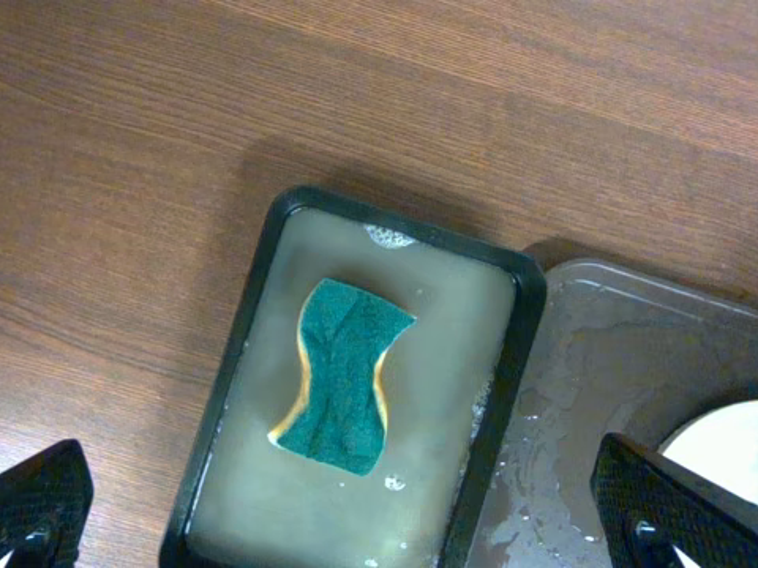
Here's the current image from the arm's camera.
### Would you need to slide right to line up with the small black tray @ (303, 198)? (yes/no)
No.

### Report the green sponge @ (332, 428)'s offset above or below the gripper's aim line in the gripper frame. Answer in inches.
Down 6 in.

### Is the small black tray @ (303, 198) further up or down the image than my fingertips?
Up.

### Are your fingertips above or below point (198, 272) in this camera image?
Below.

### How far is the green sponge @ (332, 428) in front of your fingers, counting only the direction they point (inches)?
About 7 in.

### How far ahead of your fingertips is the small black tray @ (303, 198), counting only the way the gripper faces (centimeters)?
About 28 cm.

